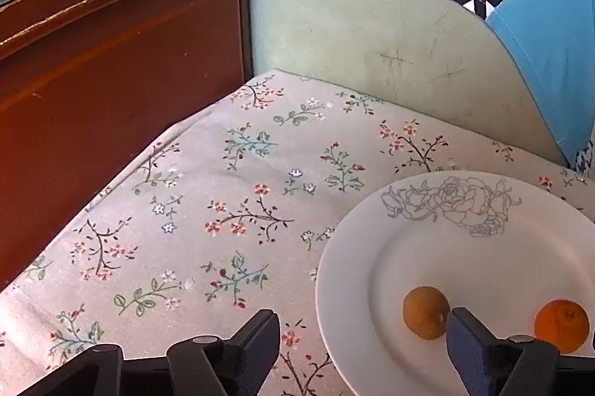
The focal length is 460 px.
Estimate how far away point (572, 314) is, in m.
0.231
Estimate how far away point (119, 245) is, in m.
0.284
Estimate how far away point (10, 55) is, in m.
0.203
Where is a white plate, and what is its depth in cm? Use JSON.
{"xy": [495, 242], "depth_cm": 30.0}
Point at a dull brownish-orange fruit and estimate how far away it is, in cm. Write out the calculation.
Location: (423, 309)
Opposite edges: (426, 286), (426, 340)
Size in pixels = 340 − 286 = 54 px
Physical size ≈ 3.0 cm
Depth = focal length × physical size / size in pixels = 460 × 3.0 / 54 = 25.6 cm
